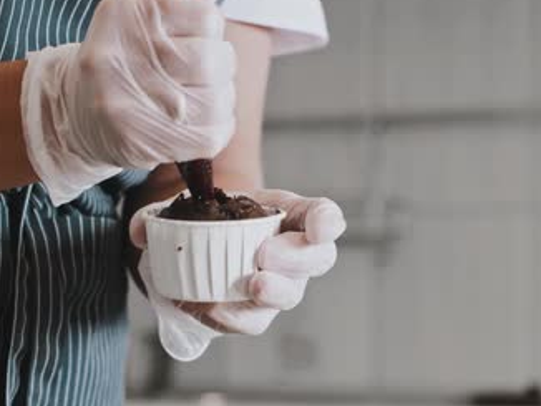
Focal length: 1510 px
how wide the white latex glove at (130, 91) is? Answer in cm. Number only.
8.2
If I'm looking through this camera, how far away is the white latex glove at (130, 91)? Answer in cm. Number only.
76.2
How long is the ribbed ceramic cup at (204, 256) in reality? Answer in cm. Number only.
7.8
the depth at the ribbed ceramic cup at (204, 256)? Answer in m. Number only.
0.875
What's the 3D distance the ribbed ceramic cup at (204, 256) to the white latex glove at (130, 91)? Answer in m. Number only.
0.146
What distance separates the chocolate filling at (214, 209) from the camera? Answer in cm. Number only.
89.3
